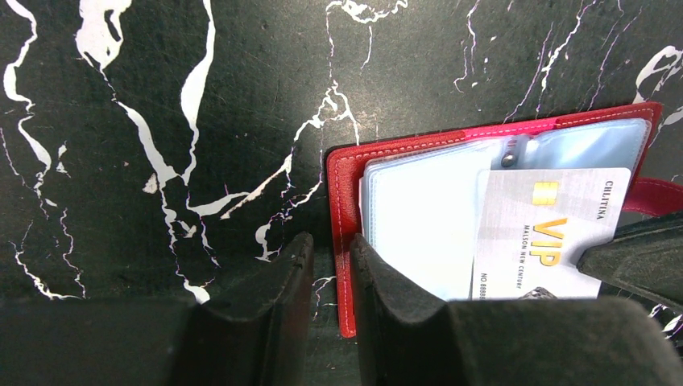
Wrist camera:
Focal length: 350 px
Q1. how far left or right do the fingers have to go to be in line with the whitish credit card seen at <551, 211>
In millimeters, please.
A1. My estimate is 92 millimeters right.

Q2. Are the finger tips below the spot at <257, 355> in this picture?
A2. No.

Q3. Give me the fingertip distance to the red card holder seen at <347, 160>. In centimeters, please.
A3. 3.6 centimeters.

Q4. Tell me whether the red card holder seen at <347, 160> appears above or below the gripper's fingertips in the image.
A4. In the image, the red card holder seen at <347, 160> is above the gripper's fingertips.

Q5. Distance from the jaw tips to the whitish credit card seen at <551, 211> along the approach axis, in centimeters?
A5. The whitish credit card seen at <551, 211>: 0.5 centimeters.

